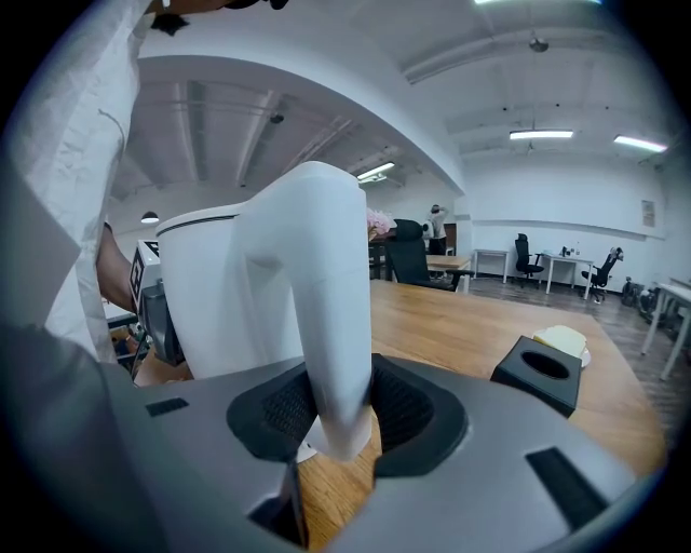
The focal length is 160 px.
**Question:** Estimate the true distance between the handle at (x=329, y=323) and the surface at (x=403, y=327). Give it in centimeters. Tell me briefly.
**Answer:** Best guess: 38cm.

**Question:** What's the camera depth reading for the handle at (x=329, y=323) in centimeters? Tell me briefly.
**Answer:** 7cm.

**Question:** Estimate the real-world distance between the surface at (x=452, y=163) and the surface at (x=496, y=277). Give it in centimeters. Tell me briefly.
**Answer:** Close to 293cm.

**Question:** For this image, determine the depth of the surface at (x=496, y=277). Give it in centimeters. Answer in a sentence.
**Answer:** I'd estimate 331cm.

